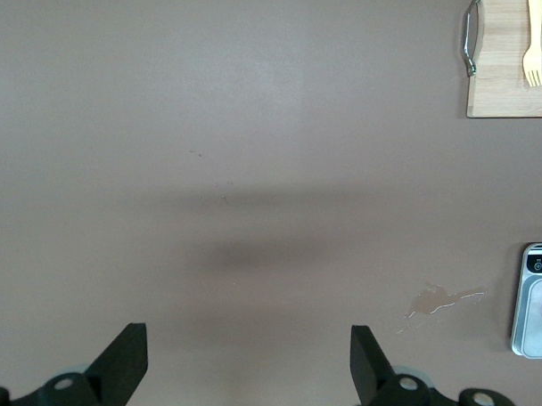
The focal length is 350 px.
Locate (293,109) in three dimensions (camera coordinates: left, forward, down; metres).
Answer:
(-0.034, 0.512, -0.140)

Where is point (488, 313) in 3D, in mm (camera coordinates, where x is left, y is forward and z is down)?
(-378, 593, 193)

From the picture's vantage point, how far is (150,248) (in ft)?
1.819

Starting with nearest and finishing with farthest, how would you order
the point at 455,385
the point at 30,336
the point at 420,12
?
the point at 420,12, the point at 30,336, the point at 455,385

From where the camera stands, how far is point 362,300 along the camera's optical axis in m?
0.582

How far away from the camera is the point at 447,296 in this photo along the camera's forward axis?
58.5 cm

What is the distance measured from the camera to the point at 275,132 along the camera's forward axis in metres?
0.519

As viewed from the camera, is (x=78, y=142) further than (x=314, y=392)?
No

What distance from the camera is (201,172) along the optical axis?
0.530m

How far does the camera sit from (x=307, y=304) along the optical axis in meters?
0.582

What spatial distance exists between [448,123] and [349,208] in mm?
198

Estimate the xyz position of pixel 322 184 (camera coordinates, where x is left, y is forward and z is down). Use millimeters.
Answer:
(-80, 538, -29)

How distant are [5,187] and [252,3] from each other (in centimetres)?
46.3

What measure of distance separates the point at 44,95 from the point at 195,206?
271 millimetres

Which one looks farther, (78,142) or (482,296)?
(482,296)

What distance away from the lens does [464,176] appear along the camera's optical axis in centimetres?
54.0

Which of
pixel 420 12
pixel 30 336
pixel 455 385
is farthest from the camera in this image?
pixel 455 385

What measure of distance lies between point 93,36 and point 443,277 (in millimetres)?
657

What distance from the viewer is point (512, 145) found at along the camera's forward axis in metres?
0.531

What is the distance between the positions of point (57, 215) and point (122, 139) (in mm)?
162

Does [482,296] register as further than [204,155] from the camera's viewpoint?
Yes

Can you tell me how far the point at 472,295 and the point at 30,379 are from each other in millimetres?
779

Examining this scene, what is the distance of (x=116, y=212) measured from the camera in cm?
54.0
